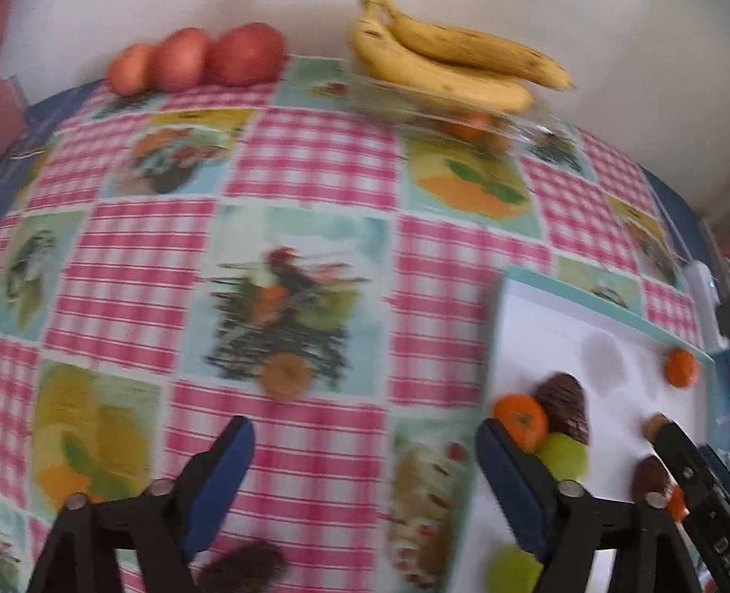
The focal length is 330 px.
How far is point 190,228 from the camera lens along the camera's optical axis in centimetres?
19.6

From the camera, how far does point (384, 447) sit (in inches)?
6.33

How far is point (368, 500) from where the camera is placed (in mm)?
148

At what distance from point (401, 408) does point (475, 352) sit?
0.06 m

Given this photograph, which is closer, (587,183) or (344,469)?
(344,469)

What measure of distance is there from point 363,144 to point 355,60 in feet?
0.24

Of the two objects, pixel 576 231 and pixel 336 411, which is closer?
pixel 336 411

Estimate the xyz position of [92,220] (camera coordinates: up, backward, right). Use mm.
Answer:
(67, -191, -213)

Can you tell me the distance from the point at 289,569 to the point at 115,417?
131mm

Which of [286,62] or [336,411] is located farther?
[286,62]

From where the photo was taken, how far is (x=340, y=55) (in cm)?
31.7

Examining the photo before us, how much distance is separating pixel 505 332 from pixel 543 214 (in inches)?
4.68

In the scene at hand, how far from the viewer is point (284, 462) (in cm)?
15.0

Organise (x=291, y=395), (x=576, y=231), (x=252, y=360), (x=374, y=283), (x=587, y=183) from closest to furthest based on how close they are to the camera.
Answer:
(x=291, y=395), (x=252, y=360), (x=374, y=283), (x=576, y=231), (x=587, y=183)

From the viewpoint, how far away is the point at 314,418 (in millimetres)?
162

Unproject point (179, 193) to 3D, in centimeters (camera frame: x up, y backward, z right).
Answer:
(7.8, -20.6, -13.4)

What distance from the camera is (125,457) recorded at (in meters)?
0.14

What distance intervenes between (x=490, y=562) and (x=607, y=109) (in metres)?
0.52

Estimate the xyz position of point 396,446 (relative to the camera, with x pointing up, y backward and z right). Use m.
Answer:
(-0.079, -0.161, 0.017)

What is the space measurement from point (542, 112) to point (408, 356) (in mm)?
251

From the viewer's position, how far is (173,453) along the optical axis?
14.2 centimetres

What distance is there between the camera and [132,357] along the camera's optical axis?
0.16 m

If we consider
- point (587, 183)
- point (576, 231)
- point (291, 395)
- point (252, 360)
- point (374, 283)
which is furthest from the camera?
point (587, 183)
